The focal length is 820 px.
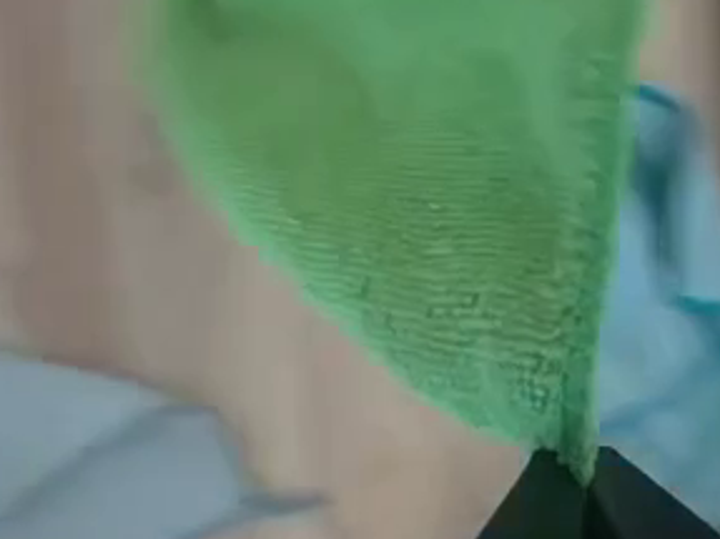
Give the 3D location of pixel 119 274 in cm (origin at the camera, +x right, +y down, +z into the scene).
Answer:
(-10.2, 0.3, 37.4)

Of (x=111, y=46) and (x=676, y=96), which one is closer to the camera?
(x=111, y=46)

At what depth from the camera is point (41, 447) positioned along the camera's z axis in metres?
0.362

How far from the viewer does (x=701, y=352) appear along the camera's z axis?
1.332ft

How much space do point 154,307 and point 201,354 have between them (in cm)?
2.9

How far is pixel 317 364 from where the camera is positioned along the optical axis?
0.388 meters

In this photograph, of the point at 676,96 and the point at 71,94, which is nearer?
the point at 71,94

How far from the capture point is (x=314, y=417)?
15.29 inches

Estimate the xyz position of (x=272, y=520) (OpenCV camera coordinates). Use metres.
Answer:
(-0.041, 0.118, 0.385)

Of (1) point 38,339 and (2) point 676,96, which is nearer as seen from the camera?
(1) point 38,339

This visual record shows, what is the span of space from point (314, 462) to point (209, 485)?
0.159 ft

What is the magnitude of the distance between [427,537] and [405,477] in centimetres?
3.4

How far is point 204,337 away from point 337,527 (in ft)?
0.362

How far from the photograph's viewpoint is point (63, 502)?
14.36 inches

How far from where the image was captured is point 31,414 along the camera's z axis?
36.2cm

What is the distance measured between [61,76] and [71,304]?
96mm

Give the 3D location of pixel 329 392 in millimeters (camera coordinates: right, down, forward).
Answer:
(-13, 59, 389)

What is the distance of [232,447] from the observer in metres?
0.382

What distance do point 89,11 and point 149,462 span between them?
19.4 centimetres

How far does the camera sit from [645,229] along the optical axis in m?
0.392

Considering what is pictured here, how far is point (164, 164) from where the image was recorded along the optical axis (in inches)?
14.85
